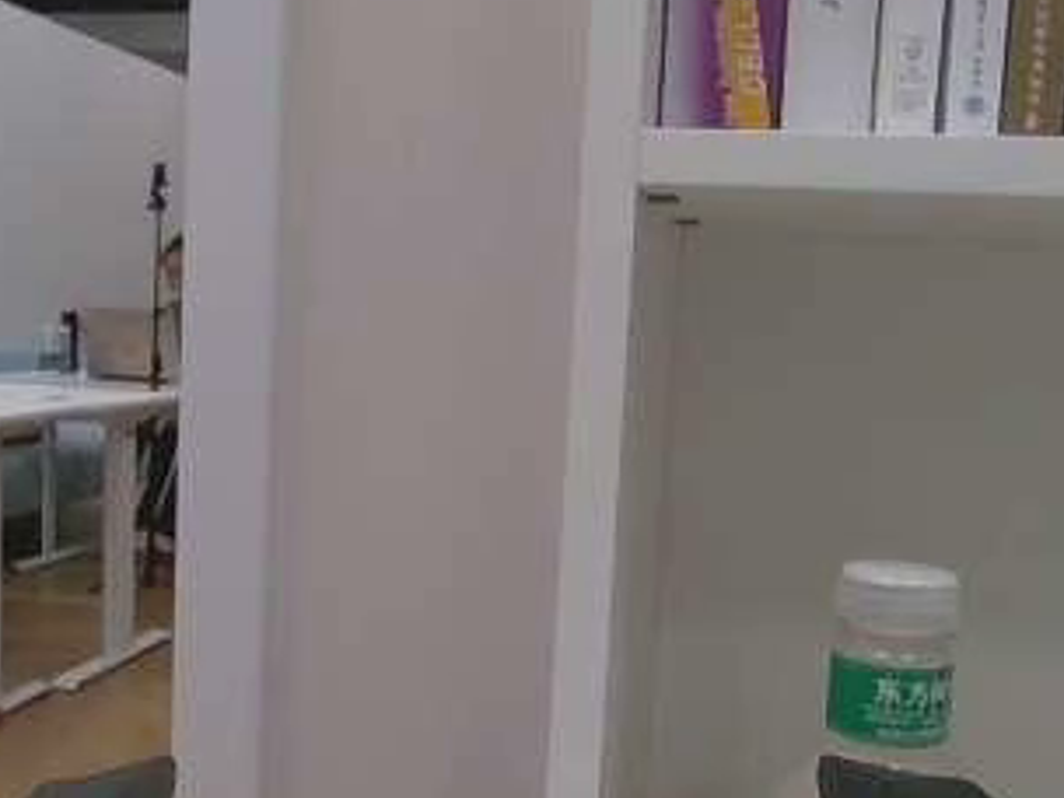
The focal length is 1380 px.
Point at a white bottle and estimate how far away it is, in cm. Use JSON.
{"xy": [894, 607], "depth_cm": 45.6}
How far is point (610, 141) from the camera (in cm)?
44.1
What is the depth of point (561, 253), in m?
0.703
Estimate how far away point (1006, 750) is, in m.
0.666
